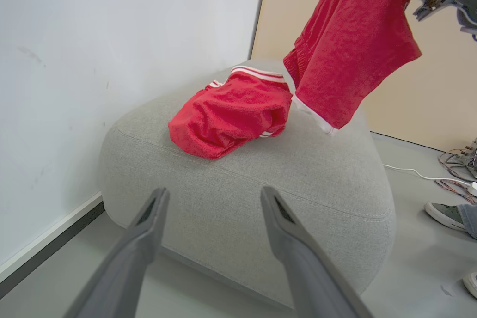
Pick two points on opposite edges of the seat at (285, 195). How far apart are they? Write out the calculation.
True span ~ 52.3 cm
Edge pixels: (104, 140), (394, 229)
Span in the image = sqrt((394 - 104)**2 + (229 - 140)**2) = 303 px
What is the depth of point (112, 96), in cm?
56.9
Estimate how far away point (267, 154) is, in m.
0.376
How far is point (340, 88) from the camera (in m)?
0.297
